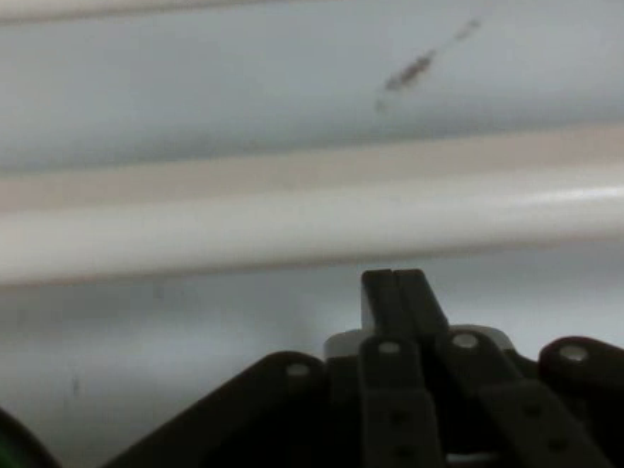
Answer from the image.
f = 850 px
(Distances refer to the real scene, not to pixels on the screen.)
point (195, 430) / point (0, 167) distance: 0.19 m
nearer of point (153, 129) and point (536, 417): Point (536, 417)
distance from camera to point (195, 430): 0.12 m
